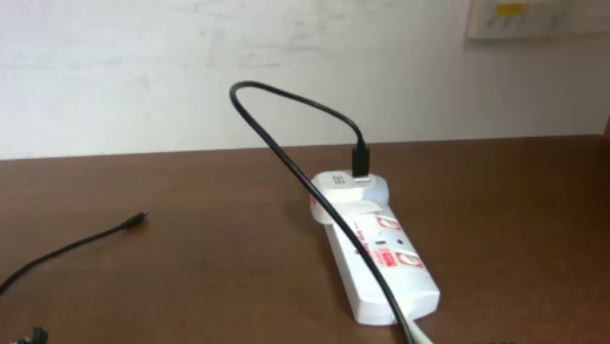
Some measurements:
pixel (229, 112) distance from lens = 60 centimetres
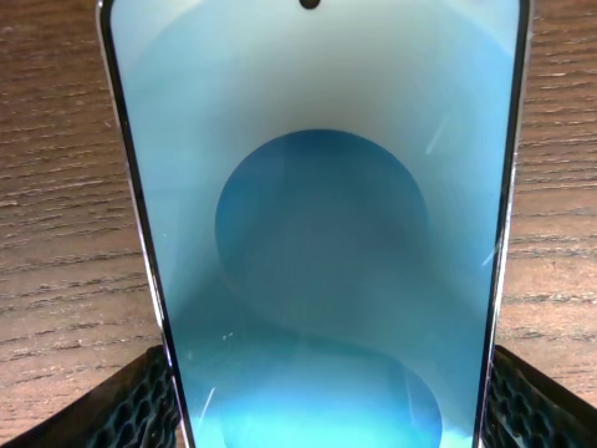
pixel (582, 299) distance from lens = 9 centimetres
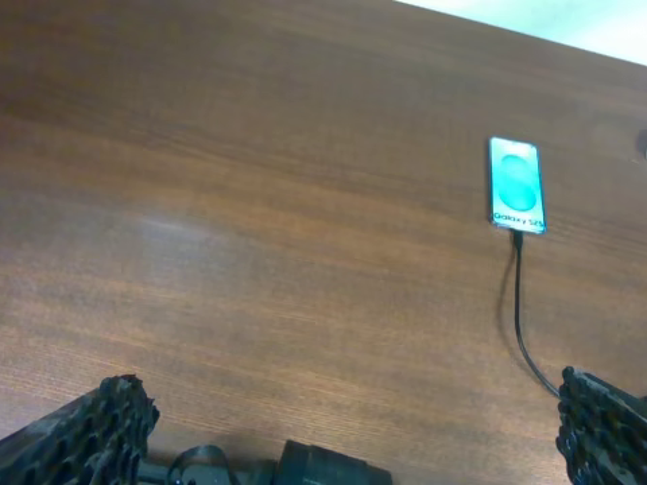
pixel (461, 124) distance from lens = 61 centimetres
